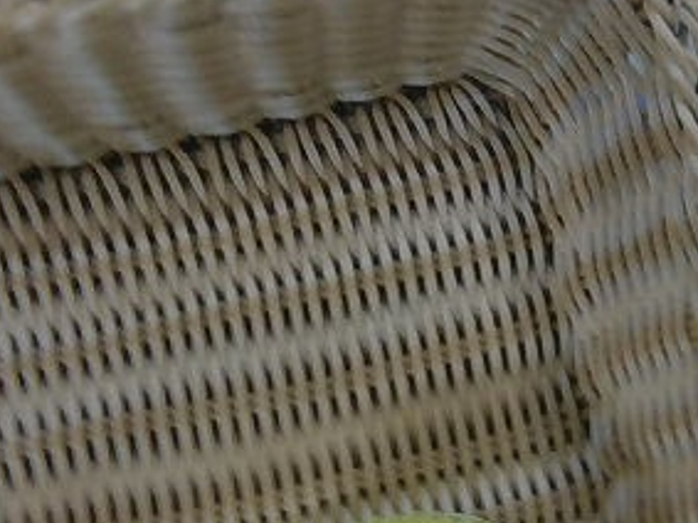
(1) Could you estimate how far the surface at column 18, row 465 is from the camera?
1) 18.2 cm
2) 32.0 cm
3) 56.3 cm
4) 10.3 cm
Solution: 2
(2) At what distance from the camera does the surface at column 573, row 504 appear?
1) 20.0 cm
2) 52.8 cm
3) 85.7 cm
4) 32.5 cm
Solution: 4
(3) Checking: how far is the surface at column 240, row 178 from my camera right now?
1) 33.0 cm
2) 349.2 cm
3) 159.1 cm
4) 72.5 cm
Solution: 1
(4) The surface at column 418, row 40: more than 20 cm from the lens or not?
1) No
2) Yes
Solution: 2
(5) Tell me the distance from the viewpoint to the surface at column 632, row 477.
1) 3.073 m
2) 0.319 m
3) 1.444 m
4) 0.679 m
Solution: 2
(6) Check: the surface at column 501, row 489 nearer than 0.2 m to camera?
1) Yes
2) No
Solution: 2
